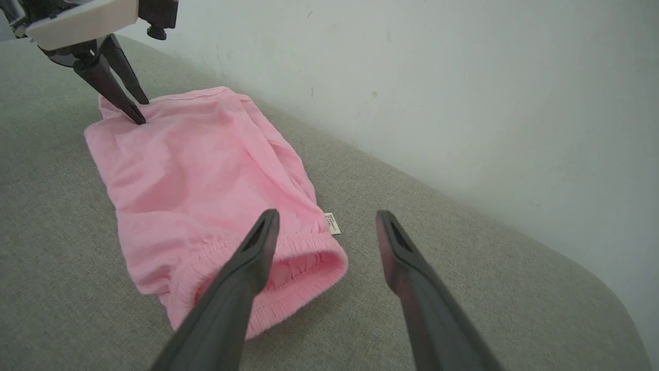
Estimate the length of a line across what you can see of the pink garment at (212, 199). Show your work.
Physical span: about 17.1 cm
Endpoints: (120, 243), (299, 159)
Apparent span = sqrt((299 - 120)^2 + (243 - 159)^2) = 198 px
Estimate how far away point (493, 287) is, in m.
0.242
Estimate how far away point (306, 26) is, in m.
0.437
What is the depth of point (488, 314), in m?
0.218
